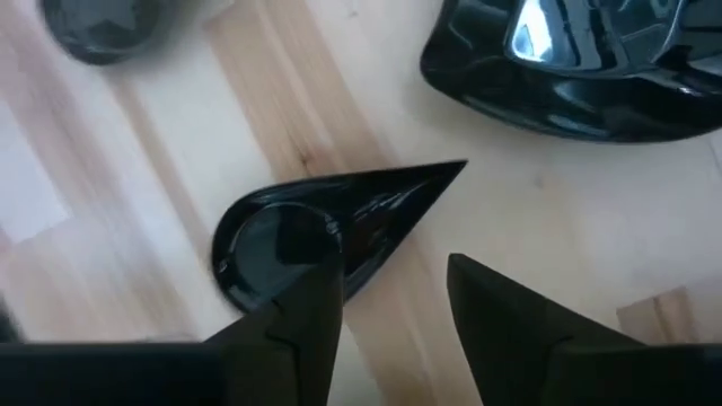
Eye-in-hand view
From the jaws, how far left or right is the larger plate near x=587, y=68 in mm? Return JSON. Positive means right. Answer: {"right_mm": 46}
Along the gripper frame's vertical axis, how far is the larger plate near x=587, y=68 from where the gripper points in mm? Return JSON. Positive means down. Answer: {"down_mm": -56}
